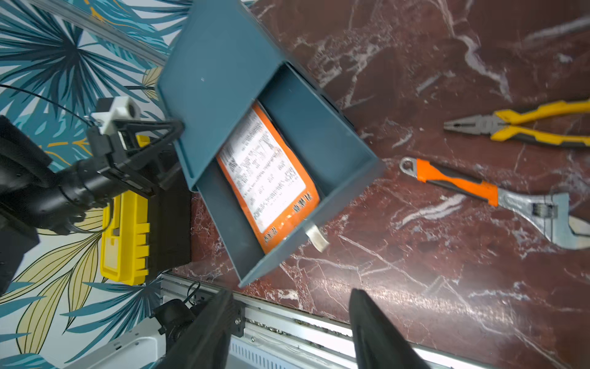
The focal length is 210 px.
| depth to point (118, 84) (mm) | 685 |
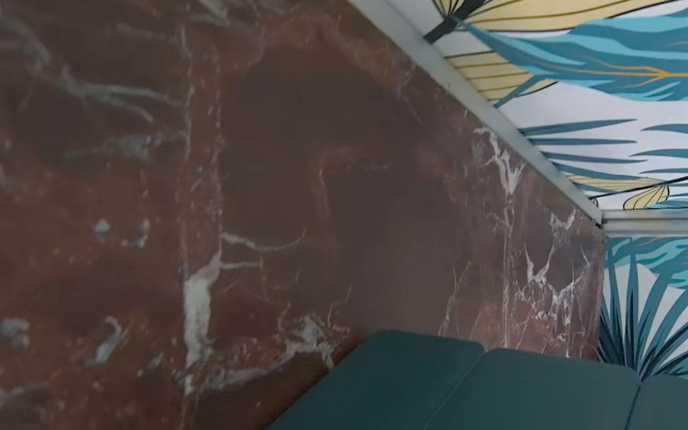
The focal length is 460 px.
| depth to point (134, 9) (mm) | 195 |
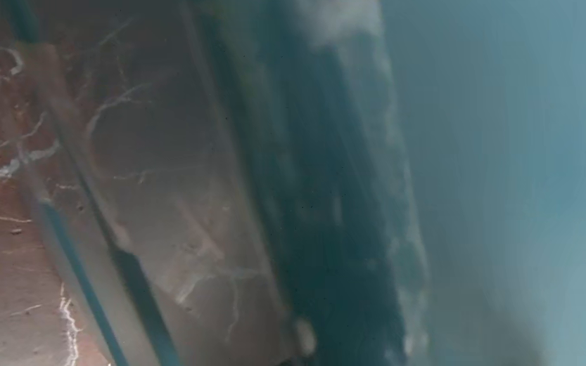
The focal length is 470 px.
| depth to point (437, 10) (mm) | 59 |
